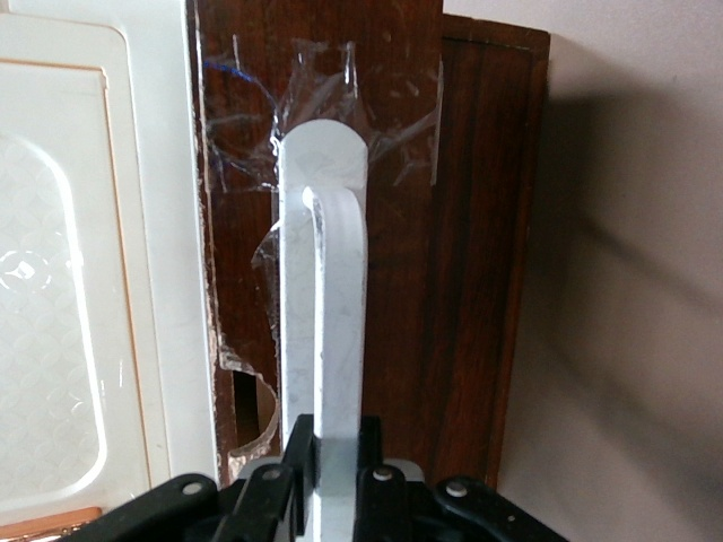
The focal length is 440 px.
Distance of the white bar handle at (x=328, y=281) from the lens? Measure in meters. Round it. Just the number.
0.13
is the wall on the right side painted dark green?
No, the wall on the right is a pale, pinkish off-white.
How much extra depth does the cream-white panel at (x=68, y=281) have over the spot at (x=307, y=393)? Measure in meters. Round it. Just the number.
0.08
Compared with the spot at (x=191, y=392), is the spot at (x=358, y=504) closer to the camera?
yes
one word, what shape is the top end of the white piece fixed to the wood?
Rounded
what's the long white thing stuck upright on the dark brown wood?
It's a white bar handle.
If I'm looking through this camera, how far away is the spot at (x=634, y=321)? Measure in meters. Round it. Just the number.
0.23
